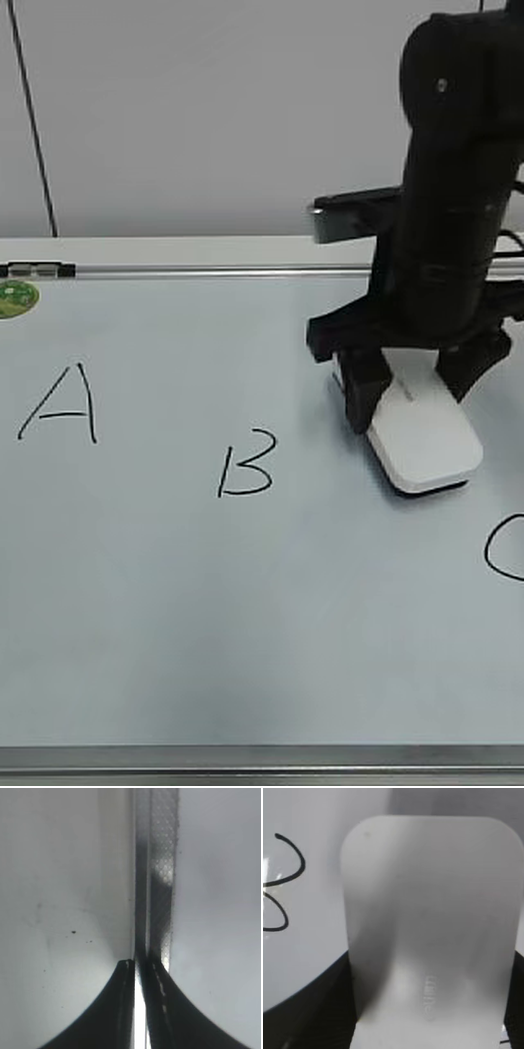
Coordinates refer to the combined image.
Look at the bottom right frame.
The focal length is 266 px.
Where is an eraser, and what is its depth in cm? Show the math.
Location: (431, 912)
Edge pixels: (347, 932), (516, 932)
Size in the image = 516 - 347 = 169 px
Real size: about 5.8 cm
Distance = focal length * real size / size in the image = 266 * 5.8 / 169 = 9.1 cm
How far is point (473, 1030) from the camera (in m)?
0.105
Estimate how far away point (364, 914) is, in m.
0.090
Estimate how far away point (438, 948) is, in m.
0.094
